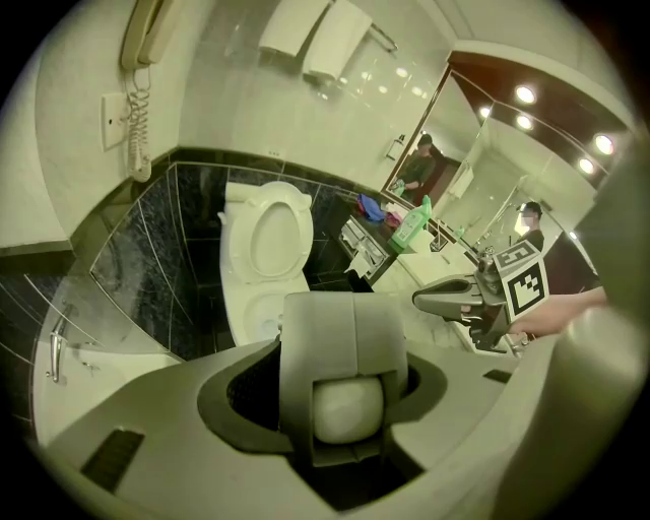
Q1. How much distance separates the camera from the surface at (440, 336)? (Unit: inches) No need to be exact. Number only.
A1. 17

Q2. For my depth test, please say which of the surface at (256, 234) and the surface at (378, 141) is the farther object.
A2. surface at (378, 141)

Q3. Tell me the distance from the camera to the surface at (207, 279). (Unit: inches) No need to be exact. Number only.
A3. 37

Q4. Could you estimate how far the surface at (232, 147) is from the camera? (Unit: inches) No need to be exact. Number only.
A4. 19

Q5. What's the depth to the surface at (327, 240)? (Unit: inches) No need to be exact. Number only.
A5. 46

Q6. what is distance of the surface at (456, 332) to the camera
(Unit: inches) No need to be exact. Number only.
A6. 15

